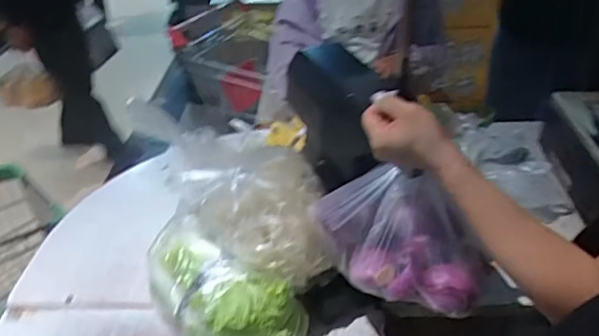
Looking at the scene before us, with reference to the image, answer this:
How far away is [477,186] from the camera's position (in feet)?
1.803

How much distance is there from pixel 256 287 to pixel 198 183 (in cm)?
17.3

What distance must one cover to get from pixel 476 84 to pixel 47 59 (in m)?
1.928

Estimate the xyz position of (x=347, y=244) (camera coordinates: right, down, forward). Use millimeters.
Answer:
(62, 98, 700)

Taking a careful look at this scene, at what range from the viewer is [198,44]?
1729mm

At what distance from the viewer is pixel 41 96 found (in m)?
2.534

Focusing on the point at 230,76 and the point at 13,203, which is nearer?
the point at 13,203

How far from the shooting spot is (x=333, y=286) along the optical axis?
83.0cm

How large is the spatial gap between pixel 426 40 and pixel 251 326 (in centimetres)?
76.6

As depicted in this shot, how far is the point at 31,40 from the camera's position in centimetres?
230.8

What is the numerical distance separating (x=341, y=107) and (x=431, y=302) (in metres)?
0.292

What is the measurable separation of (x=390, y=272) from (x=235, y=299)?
0.219 meters

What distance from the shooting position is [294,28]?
49.48 inches

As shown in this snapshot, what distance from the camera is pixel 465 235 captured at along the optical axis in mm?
743

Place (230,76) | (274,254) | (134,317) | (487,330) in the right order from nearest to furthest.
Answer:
(274,254)
(134,317)
(487,330)
(230,76)

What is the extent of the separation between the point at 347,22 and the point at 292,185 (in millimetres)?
524

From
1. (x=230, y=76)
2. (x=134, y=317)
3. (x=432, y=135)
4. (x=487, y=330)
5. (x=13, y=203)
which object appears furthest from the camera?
(x=230, y=76)

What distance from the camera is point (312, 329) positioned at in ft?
2.857

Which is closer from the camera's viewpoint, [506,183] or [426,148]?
[426,148]

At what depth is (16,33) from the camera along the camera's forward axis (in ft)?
7.399

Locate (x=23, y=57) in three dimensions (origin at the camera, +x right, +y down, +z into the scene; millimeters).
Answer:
(-1200, -481, 2330)

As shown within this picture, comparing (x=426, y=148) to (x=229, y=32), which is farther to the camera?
(x=229, y=32)

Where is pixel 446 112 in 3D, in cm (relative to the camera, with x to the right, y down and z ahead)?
(30.3, -11.5, 114.0)
